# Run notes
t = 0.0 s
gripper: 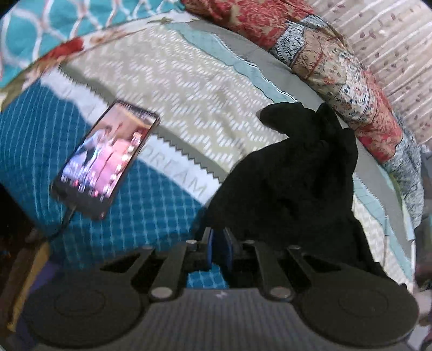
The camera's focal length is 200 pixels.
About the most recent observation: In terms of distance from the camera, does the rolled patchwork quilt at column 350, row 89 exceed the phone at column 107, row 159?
Yes

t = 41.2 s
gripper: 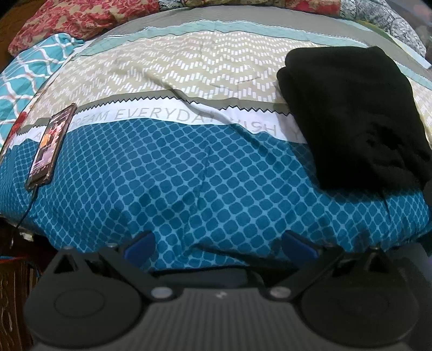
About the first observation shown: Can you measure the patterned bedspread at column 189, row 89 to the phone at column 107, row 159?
Best guess: 18.2 cm.

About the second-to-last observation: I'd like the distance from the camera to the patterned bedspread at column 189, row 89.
30.4 cm.

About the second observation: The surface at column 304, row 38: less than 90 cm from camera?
Yes

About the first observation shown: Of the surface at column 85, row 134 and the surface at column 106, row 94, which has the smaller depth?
The nearer one is the surface at column 85, row 134.

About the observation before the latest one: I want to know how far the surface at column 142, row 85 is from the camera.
It's roughly 26.6 cm from the lens.

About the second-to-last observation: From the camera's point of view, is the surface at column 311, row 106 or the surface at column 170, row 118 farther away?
Looks like the surface at column 311, row 106.

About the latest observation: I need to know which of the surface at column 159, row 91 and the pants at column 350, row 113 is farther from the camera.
The surface at column 159, row 91 is more distant.

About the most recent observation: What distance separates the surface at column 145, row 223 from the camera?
17.1 cm.

